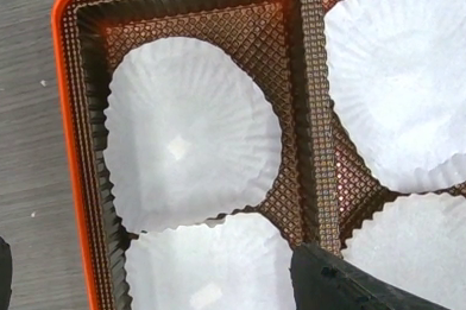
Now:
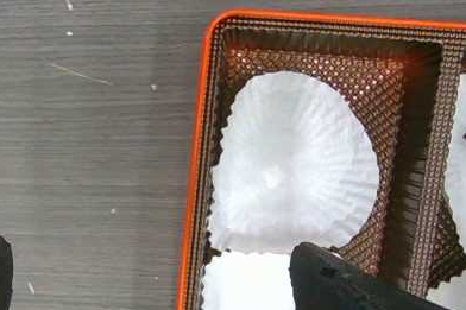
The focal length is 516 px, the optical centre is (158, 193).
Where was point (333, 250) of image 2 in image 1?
[250, 209]
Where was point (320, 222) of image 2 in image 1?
[235, 184]
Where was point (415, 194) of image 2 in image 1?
[309, 135]
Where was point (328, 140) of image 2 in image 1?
[224, 99]
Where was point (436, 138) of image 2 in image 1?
[313, 73]
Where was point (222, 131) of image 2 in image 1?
[105, 112]
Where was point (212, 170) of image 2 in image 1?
[101, 154]
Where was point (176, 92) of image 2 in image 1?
hidden
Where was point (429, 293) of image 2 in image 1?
[355, 235]
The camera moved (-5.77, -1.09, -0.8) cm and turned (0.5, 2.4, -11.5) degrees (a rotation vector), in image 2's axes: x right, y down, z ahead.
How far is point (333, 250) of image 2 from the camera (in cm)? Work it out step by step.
Match in image 1: (250, 209)
Lens distortion: small
Without the rotation = (250, 209) rotated by (-0.5, -2.4, 11.5) degrees = (223, 229)
Shift in x = 223 − 333 = -110 px
Pixels from centre = 223 − 158 = 65 px
Depth = (focal length × move right − pixels from centre × move ahead) / shift = (516 × (-5.77) − 65 × (-0.8)) / (-110) = (-2977.32 − (-52)) / (-110) = -2925.32 / (-110) = 26.6 cm
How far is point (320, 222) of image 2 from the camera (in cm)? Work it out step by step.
Match in image 1: (235, 184)
Lens distortion: small
Without the rotation = (235, 184) rotated by (-0.5, -2.4, 11.5) degrees = (213, 202)
Shift in x = 213 − 320 = -107 px
Pixels from centre = 213 − 158 = 55 px
Depth = (focal length × move right − pixels from centre × move ahead) / shift = (516 × (-5.77) − 55 × (-0.8)) / (-107) = (-2977.32 − (-44)) / (-107) = -2933.32 / (-107) = 27.4 cm
